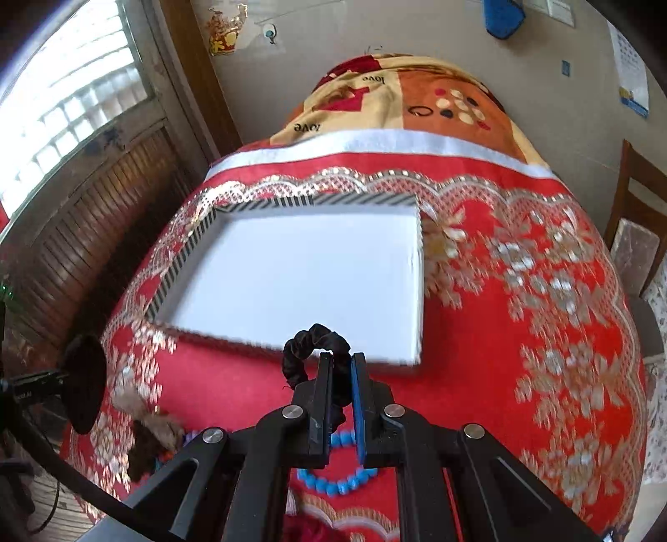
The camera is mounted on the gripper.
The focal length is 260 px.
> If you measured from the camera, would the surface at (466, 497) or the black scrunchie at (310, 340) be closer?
The surface at (466, 497).
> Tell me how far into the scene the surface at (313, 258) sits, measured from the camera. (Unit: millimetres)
315 mm.
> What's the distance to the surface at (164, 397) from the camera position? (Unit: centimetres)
23.7 cm.
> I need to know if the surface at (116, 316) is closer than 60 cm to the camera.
Yes.
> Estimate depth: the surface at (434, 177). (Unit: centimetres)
33.3 cm.
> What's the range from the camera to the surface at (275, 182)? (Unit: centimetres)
40.1 cm.
